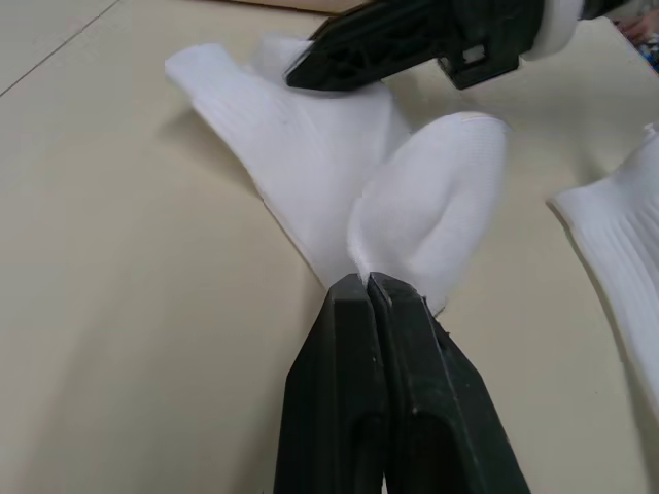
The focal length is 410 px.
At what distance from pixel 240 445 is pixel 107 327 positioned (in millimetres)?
60

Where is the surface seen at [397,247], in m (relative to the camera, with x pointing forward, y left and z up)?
(0.107, -0.017, 0.000)

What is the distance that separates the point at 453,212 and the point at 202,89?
4.50 inches

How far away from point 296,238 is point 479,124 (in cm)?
7.4

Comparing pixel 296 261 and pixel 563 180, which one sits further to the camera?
pixel 563 180

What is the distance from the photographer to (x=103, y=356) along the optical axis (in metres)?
0.13

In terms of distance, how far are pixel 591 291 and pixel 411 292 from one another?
0.12m

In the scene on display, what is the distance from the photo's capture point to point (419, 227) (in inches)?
4.35

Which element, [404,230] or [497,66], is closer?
[404,230]

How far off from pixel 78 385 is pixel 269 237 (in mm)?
80

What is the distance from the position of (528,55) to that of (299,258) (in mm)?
131

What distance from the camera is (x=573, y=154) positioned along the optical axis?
0.22 m

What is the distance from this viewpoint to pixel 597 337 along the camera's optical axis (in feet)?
0.48

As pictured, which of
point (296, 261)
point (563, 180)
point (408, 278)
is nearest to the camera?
point (408, 278)

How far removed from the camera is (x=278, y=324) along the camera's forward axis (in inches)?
5.36

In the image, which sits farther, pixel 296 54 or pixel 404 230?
pixel 296 54

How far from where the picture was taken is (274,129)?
6.48 inches

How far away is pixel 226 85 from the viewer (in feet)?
0.56

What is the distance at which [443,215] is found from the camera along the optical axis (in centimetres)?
11.6

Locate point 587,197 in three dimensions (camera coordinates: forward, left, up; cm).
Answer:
(18.9, -11.9, 2.3)

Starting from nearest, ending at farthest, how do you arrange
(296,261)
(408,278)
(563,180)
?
(408,278) < (296,261) < (563,180)

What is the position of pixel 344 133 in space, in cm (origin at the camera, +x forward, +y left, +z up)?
(17.6, -0.5, 4.9)

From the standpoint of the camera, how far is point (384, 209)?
0.11m
